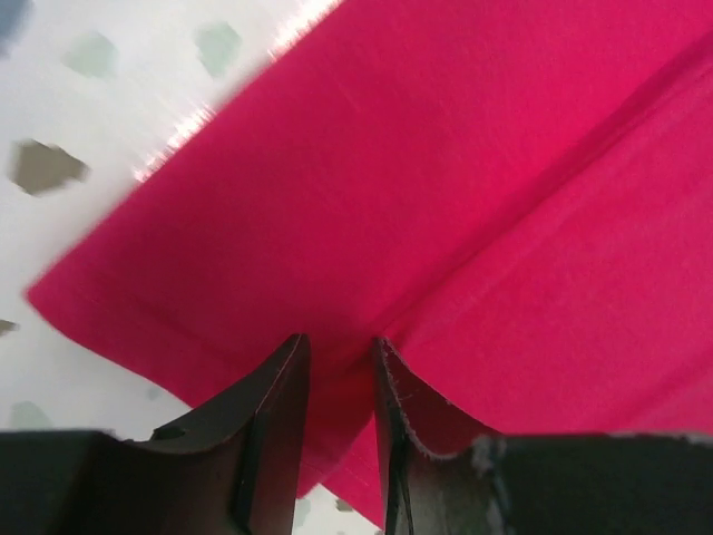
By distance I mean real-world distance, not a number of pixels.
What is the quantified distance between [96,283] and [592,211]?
17.6 cm

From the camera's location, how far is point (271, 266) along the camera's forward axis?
147 millimetres

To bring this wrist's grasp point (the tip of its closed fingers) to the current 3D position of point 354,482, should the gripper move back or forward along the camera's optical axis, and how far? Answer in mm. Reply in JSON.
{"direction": "forward", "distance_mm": 38}

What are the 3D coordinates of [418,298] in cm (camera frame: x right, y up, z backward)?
(2.0, -1.0, -16.3)

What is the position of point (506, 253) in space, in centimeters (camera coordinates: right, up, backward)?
(5.4, 0.7, -16.3)

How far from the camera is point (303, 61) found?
0.13 m

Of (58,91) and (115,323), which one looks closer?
(58,91)

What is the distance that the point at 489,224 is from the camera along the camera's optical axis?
157 mm

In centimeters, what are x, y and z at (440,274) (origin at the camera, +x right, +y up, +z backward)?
(2.8, -0.1, -16.1)

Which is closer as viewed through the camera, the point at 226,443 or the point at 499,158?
the point at 226,443

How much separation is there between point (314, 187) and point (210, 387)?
8.2cm

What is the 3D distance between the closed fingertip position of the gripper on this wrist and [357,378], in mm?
26

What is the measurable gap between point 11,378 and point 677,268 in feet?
0.84

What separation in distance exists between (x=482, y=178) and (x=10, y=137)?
143mm

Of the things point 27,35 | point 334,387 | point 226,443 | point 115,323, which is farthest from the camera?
point 334,387

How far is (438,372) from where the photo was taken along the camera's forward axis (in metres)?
0.18

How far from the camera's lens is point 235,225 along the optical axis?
0.14 metres

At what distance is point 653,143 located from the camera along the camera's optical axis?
159 mm

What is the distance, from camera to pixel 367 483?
18.7 centimetres

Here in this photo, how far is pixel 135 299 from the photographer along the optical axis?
141mm

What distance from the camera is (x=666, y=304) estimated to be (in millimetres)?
188

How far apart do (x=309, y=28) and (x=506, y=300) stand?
11.8 centimetres

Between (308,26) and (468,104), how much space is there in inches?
2.17

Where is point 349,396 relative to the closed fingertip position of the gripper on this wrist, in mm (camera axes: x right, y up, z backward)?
(3, -24, -22)

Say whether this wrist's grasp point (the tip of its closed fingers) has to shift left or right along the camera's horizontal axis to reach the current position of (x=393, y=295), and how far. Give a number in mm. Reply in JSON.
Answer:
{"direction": "right", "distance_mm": 19}

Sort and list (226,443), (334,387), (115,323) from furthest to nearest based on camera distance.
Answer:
(334,387) → (115,323) → (226,443)

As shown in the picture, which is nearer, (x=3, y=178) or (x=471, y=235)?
(x=3, y=178)
